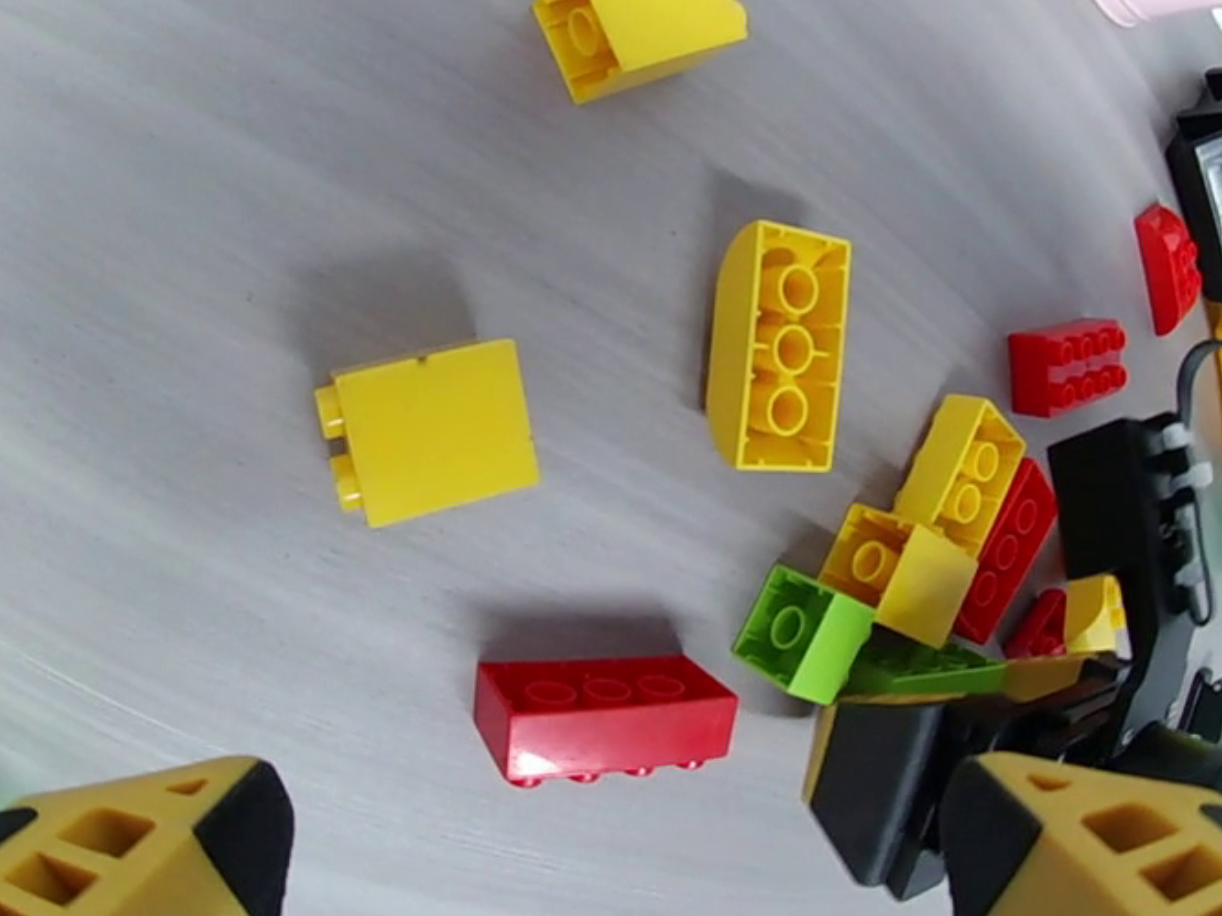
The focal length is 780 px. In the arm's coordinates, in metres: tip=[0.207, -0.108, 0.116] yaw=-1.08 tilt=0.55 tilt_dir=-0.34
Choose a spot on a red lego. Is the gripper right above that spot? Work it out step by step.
Red lego: pixel (579, 722)
Going straight down, the gripper lands at: (418, 598)
Offset right in the image: about 0.030 m
Offset up in the image: about -0.026 m
Image right, in the arm's axes = (cos(yaw), sin(yaw)) = (cos(-1.08), sin(-1.08)) = (0.471, -0.882)
Image up, in the arm's axes = (-sin(yaw), cos(yaw)) = (0.882, 0.471)
Move = offset right * image right + offset up * image up = 0.030 * (0.471, -0.882) + (-0.026) * (0.882, 0.471) = (-0.009, -0.039) m
Target = tip + move = (0.207, -0.108) + (-0.009, -0.039) = (0.198, -0.147) m
Distance to move = sqrt((-0.009)^2 + (-0.039)^2) = 0.040 m
Lined up (within 0.02 m)? 0.040 >= 0.02, so no
